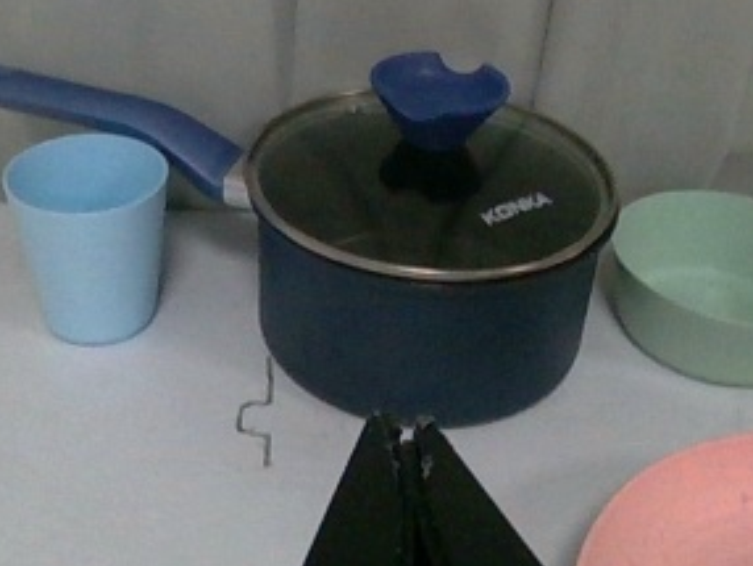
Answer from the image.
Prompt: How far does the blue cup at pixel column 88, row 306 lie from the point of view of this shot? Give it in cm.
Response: Somewhere near 50.4 centimeters.

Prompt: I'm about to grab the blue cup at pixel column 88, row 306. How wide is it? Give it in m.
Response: 0.065 meters or so.

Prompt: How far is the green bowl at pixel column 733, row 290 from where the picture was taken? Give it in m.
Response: I'd estimate 0.566 meters.

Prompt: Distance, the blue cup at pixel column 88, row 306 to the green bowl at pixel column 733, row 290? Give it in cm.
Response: They're about 34.2 centimeters apart.

